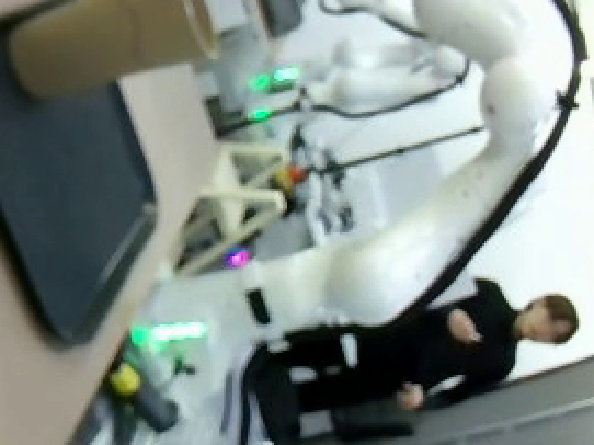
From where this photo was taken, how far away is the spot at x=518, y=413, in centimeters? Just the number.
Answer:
391.2
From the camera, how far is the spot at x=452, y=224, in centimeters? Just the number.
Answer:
110.7
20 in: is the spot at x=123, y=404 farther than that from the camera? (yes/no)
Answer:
yes
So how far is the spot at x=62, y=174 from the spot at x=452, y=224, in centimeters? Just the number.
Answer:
60.9
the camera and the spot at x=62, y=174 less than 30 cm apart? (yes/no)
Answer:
no
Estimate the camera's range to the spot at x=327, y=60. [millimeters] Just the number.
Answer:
2930
